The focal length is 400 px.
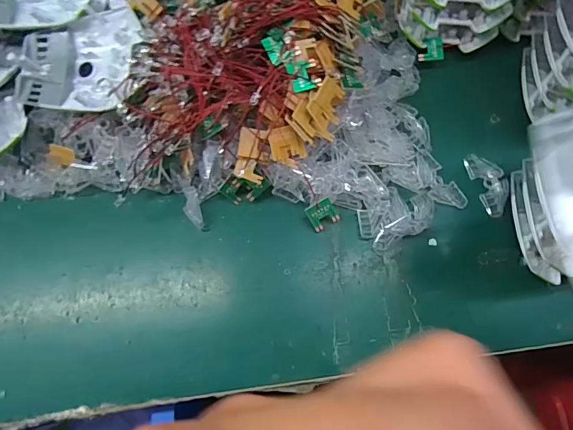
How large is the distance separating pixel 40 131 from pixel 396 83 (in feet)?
1.101

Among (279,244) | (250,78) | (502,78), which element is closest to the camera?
(250,78)

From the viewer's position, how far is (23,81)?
377mm

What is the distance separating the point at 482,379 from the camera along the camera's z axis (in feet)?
0.213

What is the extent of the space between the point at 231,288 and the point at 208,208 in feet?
0.251

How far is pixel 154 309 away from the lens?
356mm

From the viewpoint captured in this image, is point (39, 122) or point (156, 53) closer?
point (156, 53)

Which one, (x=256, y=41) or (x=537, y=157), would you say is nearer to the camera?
(x=537, y=157)

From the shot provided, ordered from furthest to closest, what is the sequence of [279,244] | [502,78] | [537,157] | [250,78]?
[502,78]
[279,244]
[250,78]
[537,157]

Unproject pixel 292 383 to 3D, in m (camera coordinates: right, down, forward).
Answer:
(0.006, 0.142, 0.341)

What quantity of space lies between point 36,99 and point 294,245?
0.259 meters

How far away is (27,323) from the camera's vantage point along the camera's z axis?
0.354 metres

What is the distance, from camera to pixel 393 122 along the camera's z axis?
1.247ft

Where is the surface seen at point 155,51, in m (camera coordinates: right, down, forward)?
(-0.104, -0.131, 0.334)

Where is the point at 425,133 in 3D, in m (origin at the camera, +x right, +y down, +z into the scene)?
(0.139, -0.081, 0.394)

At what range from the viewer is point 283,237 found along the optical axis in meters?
0.373

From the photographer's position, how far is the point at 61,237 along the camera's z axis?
37.6 centimetres

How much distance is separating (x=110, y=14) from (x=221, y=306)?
0.275m

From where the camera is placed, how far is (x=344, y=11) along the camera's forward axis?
0.364 metres

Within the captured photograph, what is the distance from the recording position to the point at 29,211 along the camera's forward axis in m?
0.381

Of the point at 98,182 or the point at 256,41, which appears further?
the point at 98,182

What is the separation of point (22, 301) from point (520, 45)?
53.8 centimetres

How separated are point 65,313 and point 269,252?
17.6 cm
